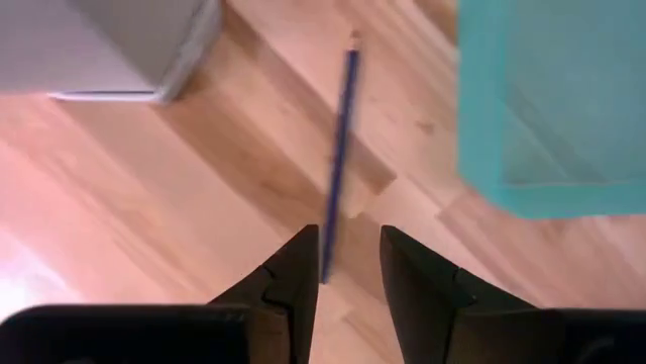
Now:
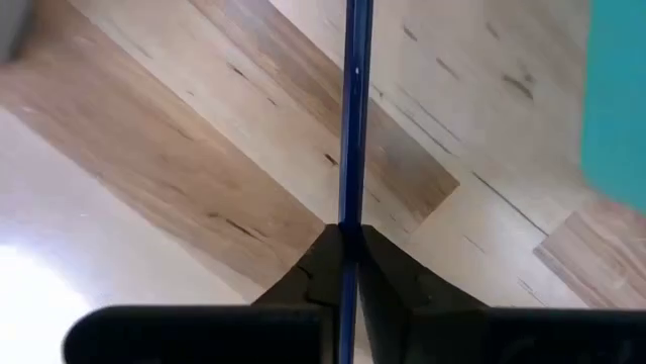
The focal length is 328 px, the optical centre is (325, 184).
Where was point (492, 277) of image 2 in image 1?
[413, 230]
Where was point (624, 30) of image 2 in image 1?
[474, 105]
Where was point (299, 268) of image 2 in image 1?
on the gripper
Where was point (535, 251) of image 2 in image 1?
[435, 216]
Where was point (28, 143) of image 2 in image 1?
[172, 141]
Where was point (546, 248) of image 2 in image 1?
[442, 215]
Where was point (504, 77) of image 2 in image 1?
[416, 123]
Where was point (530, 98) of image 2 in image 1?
[430, 134]
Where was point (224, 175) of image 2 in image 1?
[272, 164]
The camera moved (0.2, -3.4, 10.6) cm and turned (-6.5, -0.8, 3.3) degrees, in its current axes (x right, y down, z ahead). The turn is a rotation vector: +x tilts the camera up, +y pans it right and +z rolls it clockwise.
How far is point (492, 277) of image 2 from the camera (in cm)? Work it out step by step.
Same point in image 1: (413, 230)
Lens distortion: small
Without the rotation = (413, 230) rotated by (6.5, 0.8, -3.3) degrees = (419, 187)
Shift in y = 187 - 277 = -90 px
Pixels from centre = 187 - 184 = 3 px
Depth = (focal length * move down - pixels from centre * move ahead) / shift = (328 * (-3.4) - 3 * 10.6) / (-90) = (-1115.2 - 31.8) / (-90) = -1147 / (-90) = 12.7 cm
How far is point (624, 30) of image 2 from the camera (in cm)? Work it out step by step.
Same point in image 1: (474, 105)
Lens distortion: small
Without the rotation = (474, 105) rotated by (6.5, 0.8, -3.3) degrees = (479, 55)
Shift in x = 479 - 624 = -145 px
Pixels from centre = 479 - 325 = 154 px
Depth = (focal length * move right - pixels from centre * move ahead) / shift = (328 * 0.2 - 154 * 10.6) / (-145) = (65.6 - 1632.4) / (-145) = -1566.8 / (-145) = 10.8 cm
